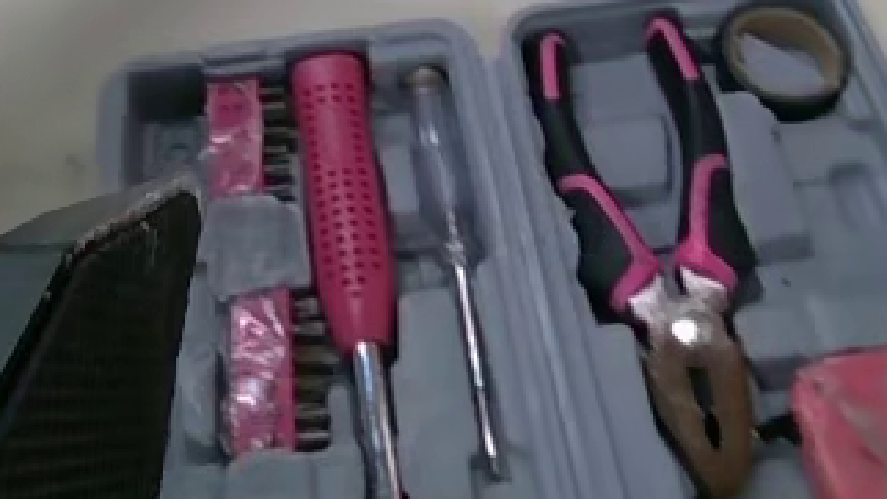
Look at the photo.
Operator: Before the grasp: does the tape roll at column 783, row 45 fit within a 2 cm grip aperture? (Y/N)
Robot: N
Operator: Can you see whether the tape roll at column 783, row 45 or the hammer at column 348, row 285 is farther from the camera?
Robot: Farther: the tape roll
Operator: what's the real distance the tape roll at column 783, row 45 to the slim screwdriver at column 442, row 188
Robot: ~12.8 cm
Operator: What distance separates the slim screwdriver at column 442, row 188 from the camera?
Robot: Roughly 32.8 cm from the viewpoint.
